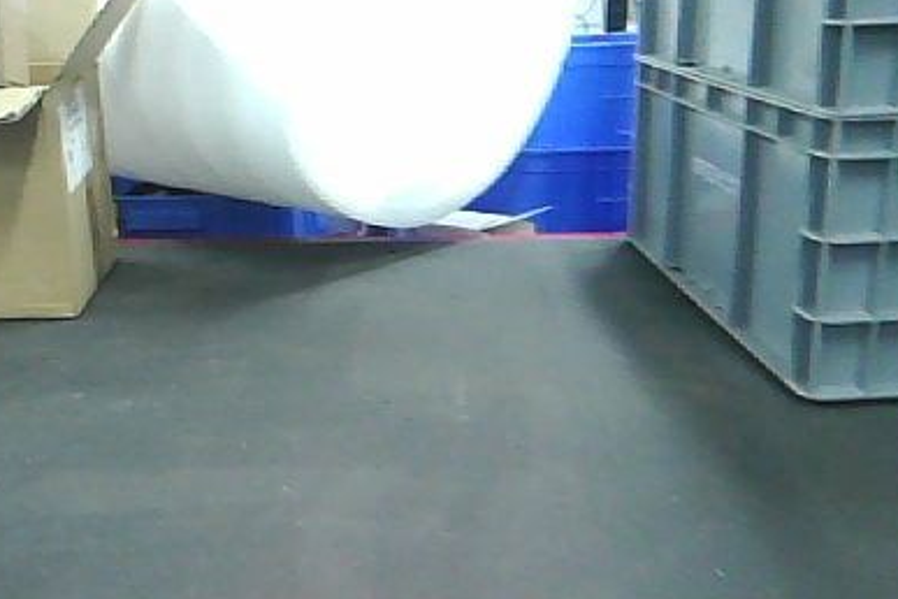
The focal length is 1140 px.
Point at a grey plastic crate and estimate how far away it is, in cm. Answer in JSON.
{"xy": [887, 256], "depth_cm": 86.0}
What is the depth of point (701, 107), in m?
1.11
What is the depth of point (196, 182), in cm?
142.0
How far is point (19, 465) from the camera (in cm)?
86.1
